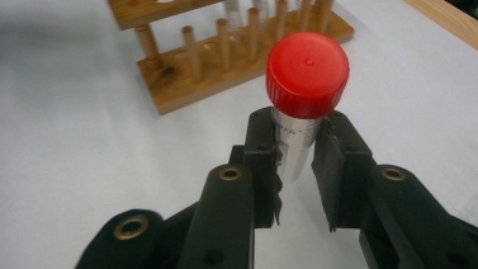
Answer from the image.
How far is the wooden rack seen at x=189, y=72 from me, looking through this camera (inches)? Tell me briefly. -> From the viewpoint of this photo, the wooden rack seen at x=189, y=72 is 10.8 inches away.
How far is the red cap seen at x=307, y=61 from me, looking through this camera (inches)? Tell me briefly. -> From the viewpoint of this photo, the red cap seen at x=307, y=61 is 2.6 inches away.
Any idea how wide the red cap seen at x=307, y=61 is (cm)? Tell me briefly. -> The span of the red cap seen at x=307, y=61 from edge to edge is 1.9 centimeters.
